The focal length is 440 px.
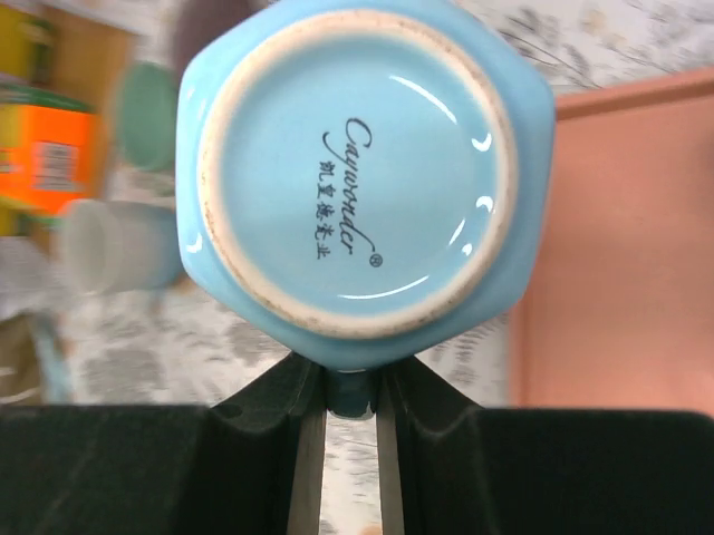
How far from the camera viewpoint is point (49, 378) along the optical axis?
1.844 ft

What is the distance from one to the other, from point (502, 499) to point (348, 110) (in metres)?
0.053

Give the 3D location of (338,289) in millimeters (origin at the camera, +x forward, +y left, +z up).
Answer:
(68, 3, -3)

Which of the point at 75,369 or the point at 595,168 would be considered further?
the point at 75,369

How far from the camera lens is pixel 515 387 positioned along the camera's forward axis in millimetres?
284

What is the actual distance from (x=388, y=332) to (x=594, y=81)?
0.943ft

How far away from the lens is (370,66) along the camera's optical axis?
0.205 feet

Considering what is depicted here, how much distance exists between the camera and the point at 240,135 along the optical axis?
6.5 centimetres

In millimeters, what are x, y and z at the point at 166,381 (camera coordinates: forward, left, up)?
(477, 209, -120)

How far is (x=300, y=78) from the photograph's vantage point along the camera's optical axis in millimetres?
63

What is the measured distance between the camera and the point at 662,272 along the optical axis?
0.258m

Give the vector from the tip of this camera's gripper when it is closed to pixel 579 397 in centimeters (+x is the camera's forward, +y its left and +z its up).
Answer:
(13.3, -14.6, -6.2)

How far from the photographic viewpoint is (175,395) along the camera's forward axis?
0.473 meters

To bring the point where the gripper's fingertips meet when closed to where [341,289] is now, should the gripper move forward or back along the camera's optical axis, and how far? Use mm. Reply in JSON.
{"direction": "back", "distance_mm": 81}

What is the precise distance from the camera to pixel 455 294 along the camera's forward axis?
66 mm

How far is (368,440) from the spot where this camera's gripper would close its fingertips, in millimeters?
255

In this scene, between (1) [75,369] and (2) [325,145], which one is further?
(1) [75,369]

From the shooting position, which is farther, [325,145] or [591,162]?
[591,162]

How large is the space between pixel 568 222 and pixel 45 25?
603 mm

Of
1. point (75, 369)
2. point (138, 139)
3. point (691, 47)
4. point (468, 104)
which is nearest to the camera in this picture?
point (468, 104)

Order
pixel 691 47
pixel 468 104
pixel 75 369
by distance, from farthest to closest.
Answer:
pixel 75 369, pixel 691 47, pixel 468 104

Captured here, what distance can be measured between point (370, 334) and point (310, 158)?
2.8 cm

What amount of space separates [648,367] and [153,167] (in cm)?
42.0

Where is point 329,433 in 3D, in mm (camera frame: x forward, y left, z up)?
(389, 25, -143)

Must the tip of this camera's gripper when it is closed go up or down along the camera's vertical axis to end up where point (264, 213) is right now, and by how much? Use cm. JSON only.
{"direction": "up", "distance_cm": 2.8}

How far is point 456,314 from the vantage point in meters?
0.070

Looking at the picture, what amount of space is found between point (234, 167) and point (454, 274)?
0.120ft
